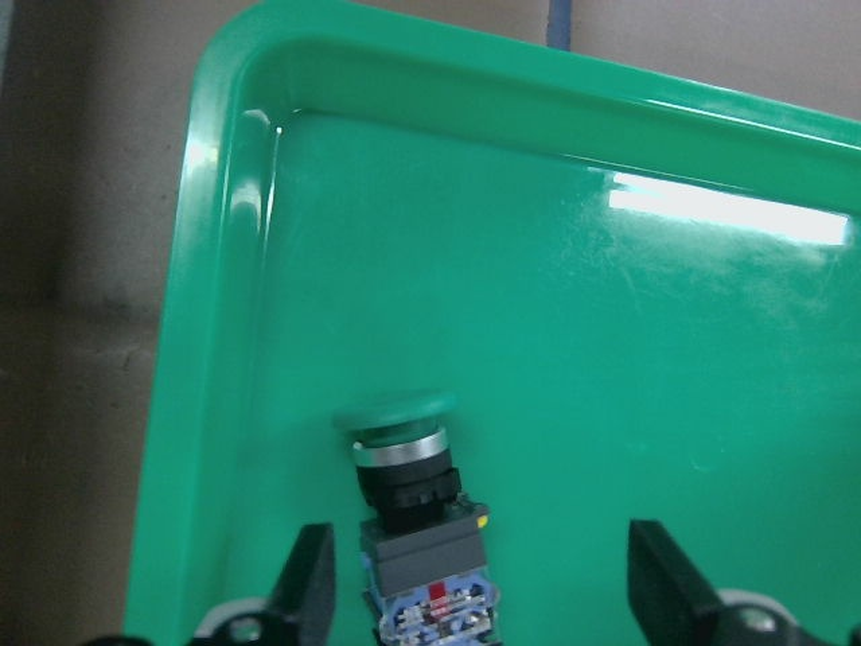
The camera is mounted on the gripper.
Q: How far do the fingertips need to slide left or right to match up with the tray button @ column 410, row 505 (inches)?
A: 0.7 to the left
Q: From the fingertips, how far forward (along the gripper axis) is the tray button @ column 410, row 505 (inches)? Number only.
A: 1.1
